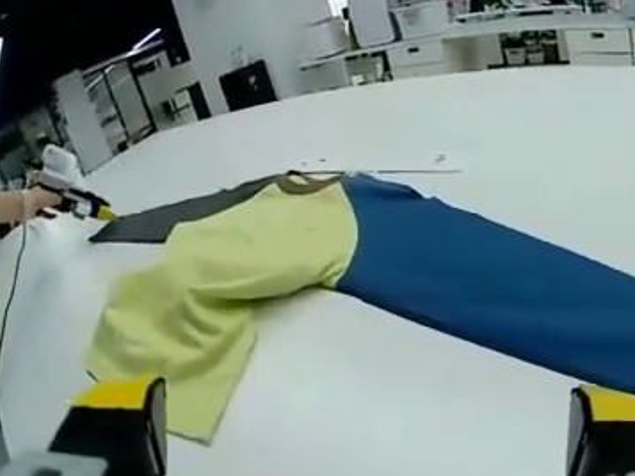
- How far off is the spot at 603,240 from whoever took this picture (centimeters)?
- About 24.3 centimeters from the camera.
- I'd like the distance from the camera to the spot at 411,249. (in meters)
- 0.327 meters from the camera.
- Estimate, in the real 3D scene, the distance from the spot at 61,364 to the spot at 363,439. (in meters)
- It's about 0.359 meters.
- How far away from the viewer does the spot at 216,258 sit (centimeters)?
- 37.3 centimeters or so.
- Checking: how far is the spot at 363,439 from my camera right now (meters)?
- I'd say 0.194 meters.
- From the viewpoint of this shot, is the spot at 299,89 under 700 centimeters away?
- yes
